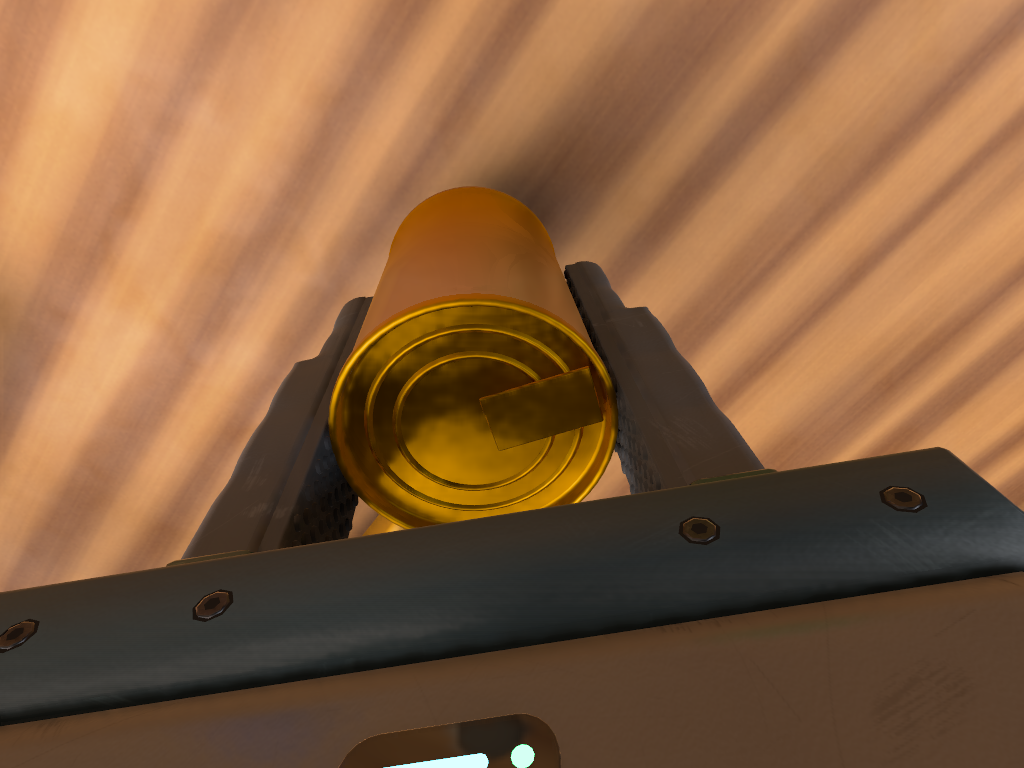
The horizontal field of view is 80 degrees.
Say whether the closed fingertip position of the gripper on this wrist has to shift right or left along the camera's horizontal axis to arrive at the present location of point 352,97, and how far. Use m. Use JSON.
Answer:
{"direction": "left", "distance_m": 0.048}

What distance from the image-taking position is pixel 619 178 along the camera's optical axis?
0.25m

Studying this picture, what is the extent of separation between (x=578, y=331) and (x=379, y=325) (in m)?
0.04

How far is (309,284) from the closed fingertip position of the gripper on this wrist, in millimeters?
96

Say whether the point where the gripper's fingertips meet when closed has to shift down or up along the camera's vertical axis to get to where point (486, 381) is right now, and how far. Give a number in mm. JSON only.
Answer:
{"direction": "down", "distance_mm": 23}

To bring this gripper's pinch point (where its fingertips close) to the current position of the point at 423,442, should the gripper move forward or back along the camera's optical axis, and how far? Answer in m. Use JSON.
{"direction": "back", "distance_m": 0.071}

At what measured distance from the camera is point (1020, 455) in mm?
336

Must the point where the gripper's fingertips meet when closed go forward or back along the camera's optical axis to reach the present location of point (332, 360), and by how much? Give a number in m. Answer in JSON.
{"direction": "back", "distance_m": 0.049}

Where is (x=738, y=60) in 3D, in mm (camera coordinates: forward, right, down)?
(233, 86, -123)

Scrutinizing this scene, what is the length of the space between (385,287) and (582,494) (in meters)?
0.07

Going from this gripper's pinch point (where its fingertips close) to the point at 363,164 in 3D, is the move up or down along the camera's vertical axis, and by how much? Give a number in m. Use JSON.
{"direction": "up", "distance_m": 0.063}

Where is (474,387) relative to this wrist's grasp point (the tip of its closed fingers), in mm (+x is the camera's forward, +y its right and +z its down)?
(-77, 4, 24)

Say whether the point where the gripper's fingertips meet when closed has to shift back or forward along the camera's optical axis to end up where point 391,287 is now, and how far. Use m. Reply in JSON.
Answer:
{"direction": "back", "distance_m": 0.063}

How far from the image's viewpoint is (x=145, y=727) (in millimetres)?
59

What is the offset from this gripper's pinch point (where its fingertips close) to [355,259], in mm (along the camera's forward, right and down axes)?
(53, -54, -29)

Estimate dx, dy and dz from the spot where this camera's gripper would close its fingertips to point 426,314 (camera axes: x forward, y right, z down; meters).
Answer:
(-0.085, -0.005, 0.010)

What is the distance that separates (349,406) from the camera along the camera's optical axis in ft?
0.43

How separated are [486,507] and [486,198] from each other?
10.5 cm

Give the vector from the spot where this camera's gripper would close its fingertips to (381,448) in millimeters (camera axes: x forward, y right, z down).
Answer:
(-71, -17, 38)

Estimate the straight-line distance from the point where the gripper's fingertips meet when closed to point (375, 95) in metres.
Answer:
0.10
